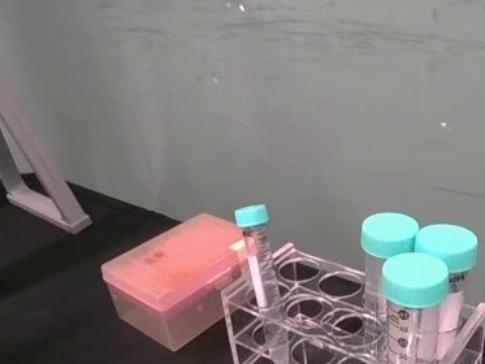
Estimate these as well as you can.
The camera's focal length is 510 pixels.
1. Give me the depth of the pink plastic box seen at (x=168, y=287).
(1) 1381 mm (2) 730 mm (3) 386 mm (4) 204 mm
3
